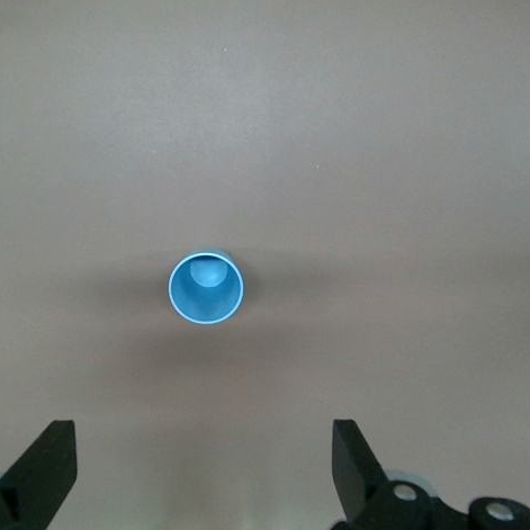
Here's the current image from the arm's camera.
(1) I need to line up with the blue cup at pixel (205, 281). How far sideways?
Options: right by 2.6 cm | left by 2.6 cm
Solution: left by 2.6 cm
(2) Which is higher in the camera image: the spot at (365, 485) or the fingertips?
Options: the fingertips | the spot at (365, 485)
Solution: the fingertips
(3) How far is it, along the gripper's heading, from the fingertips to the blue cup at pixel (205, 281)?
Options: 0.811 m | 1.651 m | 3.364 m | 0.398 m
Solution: 0.398 m
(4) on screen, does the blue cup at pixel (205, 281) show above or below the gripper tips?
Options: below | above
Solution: above
